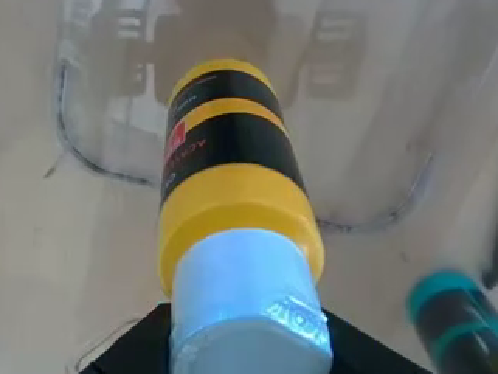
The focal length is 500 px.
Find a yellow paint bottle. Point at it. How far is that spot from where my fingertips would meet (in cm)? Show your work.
Where the fingertips would meet: pixel (235, 325), depth ≈ 11.0 cm
Yellow paint bottle: pixel (241, 255), depth ≈ 8.4 cm
Forward = object depth - fingertip depth = 8.4 - 11.0 = -2.6 cm
Right of the fingertips ≈ -0.1 cm
Down from the fingertips ≈ -1.6 cm
Straight-line distance = √(forward² + right² + down²) = √((-2.6)² + (-0.1)² + (-1.6)²) = 3.1 cm
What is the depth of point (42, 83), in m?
0.183
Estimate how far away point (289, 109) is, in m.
0.184
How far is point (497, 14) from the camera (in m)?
0.165
